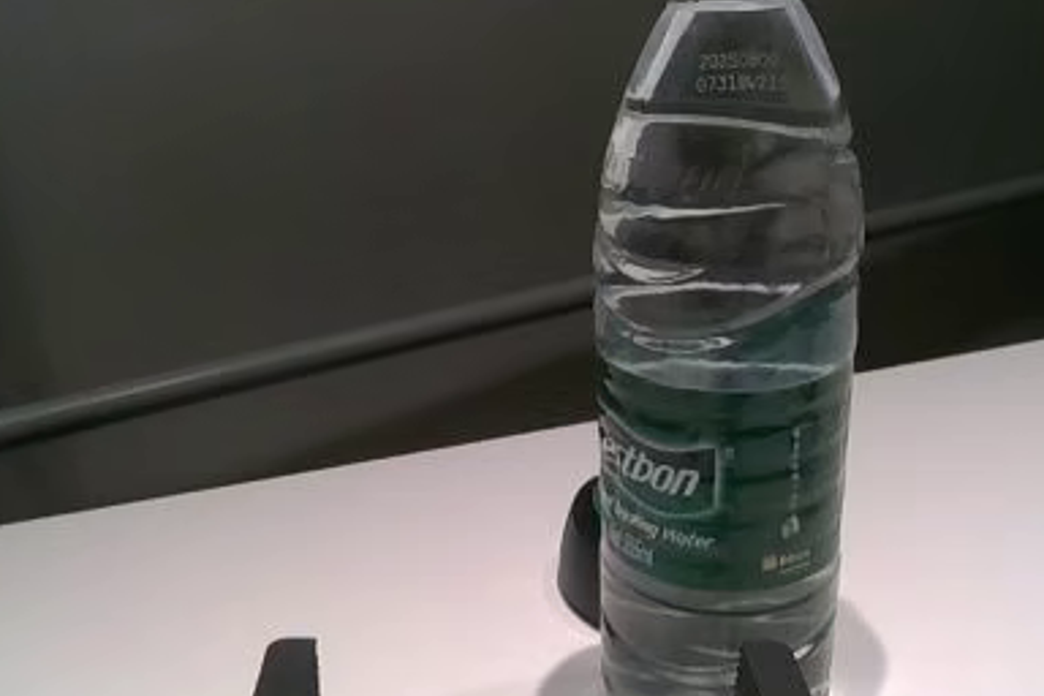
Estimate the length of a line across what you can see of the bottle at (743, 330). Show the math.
Real span ~ 5.9 cm
Edge pixels: (596, 330), (855, 330)
Span in pixels = 855 - 596 = 259 px
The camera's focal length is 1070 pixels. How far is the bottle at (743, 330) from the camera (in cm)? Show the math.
Distance = focal length * real span / span in pixels = 1070 * 5.9 / 259 = 24.4 cm
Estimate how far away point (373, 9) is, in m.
0.87
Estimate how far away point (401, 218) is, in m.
0.95
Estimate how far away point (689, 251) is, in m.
0.23
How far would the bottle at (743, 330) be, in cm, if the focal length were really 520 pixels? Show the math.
Distance = focal length * real span / span in pixels = 520 * 5.9 / 259 = 11.8 cm
